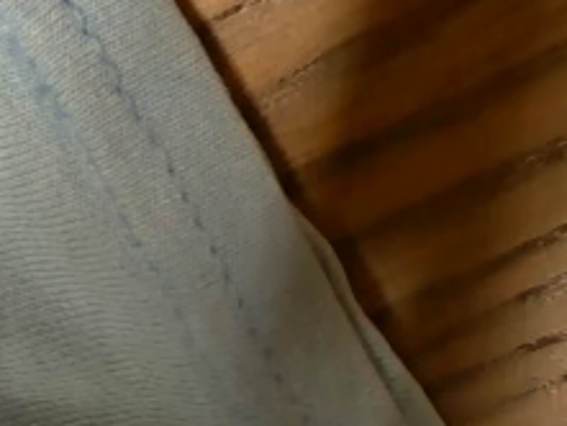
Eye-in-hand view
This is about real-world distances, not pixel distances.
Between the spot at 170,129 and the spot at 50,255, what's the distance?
Close to 0.019 metres.
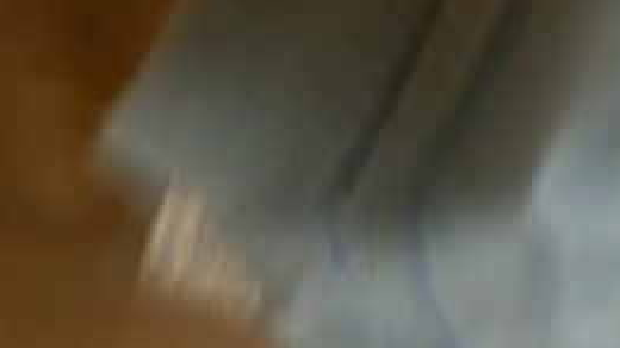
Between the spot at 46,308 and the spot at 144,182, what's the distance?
Close to 0.034 metres.
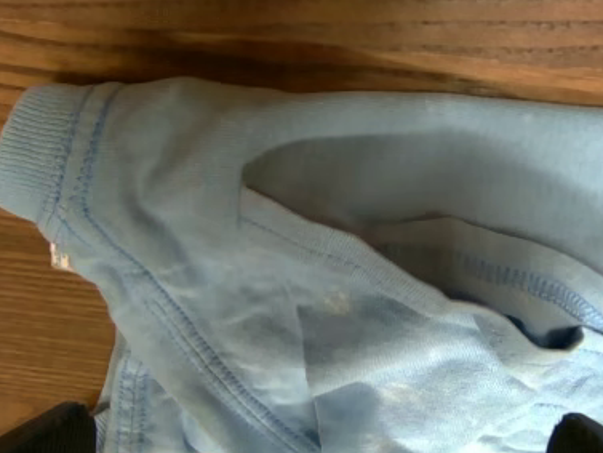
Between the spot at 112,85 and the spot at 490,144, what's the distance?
Close to 0.112 metres.
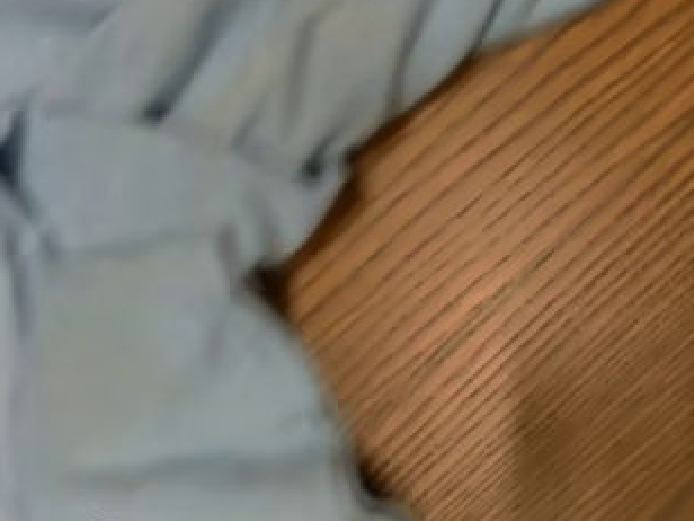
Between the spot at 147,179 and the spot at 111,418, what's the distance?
Close to 0.095 metres.
